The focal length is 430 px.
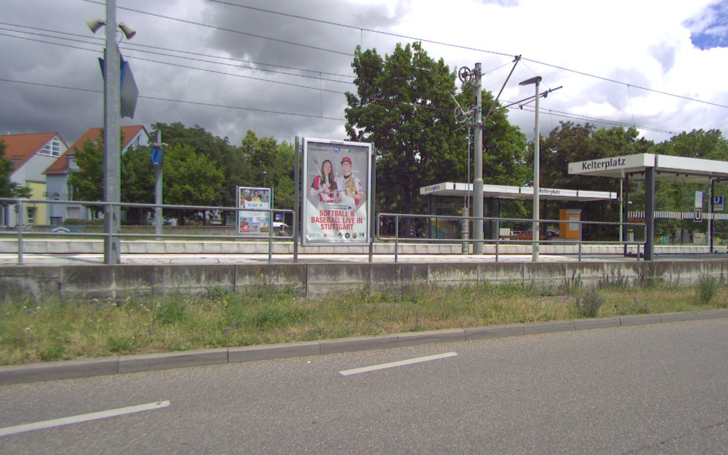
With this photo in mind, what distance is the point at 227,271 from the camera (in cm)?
700

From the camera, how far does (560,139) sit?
3285 centimetres

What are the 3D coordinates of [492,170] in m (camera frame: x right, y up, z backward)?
(9.03, 3.85, -30.13)

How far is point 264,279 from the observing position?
7.21 m

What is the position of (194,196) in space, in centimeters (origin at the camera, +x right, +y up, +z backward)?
(-1447, 250, -3679)

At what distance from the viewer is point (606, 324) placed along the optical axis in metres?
6.69

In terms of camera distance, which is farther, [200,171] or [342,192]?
[200,171]

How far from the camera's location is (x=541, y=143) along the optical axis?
107ft

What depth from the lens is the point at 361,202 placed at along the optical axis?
8028mm

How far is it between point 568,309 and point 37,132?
70.8 m

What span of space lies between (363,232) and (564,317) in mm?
3633

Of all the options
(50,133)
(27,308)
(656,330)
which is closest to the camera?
(27,308)

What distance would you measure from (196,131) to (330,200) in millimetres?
42228

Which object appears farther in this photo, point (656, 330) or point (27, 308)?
point (656, 330)

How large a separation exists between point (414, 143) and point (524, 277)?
1874cm

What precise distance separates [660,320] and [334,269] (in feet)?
18.4

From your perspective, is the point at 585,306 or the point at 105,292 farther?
the point at 585,306

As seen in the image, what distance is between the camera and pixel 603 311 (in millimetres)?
7035

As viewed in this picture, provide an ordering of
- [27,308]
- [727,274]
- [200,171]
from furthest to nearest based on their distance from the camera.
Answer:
[200,171] → [727,274] → [27,308]

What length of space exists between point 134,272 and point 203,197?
106 feet

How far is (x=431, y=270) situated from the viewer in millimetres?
8455

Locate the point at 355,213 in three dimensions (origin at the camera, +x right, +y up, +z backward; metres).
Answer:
(-0.15, 0.25, -7.98)

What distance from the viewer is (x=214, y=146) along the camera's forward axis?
44687 mm
